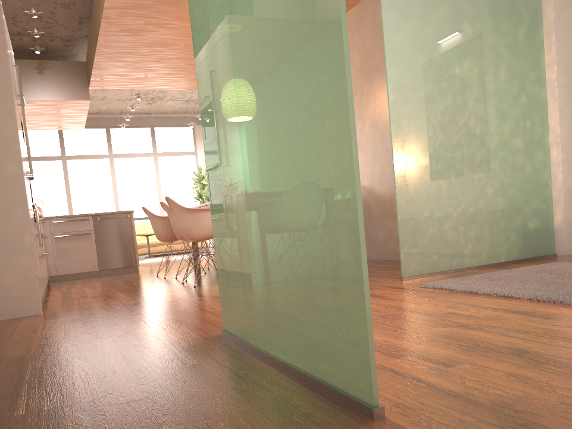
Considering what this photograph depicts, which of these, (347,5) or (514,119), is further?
(347,5)

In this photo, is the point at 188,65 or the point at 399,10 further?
the point at 188,65

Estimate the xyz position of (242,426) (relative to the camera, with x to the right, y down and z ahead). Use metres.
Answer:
(-0.11, 0.53, 1.28)

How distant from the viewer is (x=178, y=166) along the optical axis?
13015 mm

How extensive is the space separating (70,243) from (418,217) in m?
5.15

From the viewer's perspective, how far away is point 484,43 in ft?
13.8

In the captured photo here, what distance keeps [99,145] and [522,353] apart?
11952mm

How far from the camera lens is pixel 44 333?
2984mm

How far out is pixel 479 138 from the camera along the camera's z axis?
13.7ft

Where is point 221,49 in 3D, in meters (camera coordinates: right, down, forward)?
(-0.25, -0.64, 2.11)

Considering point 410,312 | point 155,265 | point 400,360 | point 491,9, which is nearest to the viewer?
point 400,360

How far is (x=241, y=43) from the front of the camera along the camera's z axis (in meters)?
1.89

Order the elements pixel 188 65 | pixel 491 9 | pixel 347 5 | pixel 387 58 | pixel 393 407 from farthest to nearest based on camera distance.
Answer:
1. pixel 188 65
2. pixel 347 5
3. pixel 491 9
4. pixel 387 58
5. pixel 393 407

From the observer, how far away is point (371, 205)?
19.5 ft

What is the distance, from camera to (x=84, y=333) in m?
2.86

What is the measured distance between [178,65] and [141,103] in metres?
4.62

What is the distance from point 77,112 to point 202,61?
712cm

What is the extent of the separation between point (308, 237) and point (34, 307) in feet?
10.1

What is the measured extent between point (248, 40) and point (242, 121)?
0.28 meters

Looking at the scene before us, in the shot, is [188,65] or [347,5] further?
[188,65]

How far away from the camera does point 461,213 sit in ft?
13.3

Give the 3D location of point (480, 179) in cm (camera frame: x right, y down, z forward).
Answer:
(152, -27, 415)

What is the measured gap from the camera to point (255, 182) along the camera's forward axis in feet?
6.21
